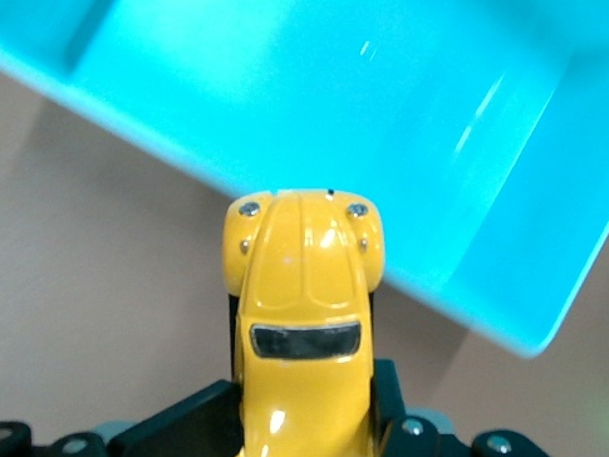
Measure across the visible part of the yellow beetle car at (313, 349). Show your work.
Actual size ≈ 3.8 cm
Edges: (232, 349), (372, 349)
Apparent size = 372 - 232 = 140 px
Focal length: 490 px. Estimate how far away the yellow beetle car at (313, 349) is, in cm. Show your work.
Depth = focal length * actual size / apparent size = 490 * 3.8 / 140 = 13.3 cm
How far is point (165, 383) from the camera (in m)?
0.319
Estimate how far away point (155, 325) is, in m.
0.311
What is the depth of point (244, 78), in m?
0.306
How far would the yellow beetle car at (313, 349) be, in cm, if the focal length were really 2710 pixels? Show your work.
Depth = focal length * actual size / apparent size = 2710 * 3.8 / 140 = 73.6 cm
